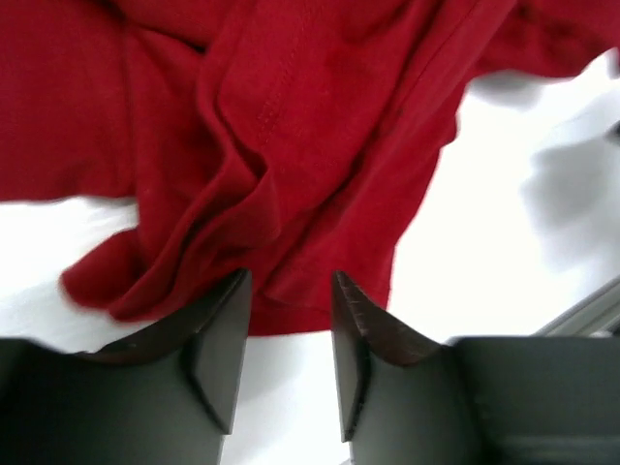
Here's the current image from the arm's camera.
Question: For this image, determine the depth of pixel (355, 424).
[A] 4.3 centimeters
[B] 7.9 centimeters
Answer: B

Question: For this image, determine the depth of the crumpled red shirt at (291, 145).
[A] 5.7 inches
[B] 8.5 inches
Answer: A

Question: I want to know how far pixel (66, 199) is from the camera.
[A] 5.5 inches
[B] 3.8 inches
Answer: A

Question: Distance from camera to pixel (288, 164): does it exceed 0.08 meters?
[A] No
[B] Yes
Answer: B

